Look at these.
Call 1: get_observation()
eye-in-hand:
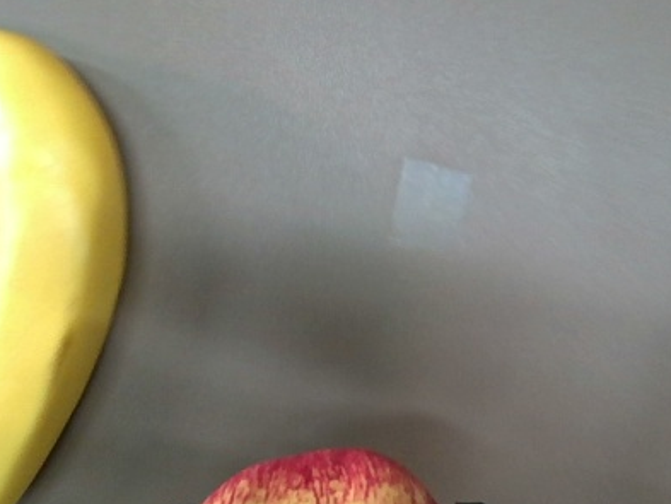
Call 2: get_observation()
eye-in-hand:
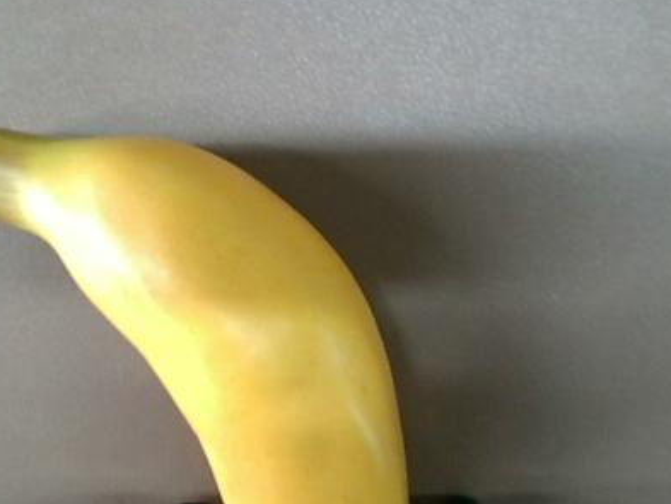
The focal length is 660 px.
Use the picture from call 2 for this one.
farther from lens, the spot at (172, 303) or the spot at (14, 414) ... The spot at (14, 414)
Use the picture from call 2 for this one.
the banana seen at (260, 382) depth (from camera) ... 10.5 centimeters
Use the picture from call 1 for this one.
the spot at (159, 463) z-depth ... 25.3 centimeters
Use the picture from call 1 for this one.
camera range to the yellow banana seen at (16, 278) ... 21.4 centimeters
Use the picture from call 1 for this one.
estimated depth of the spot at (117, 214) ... 23.0 centimeters
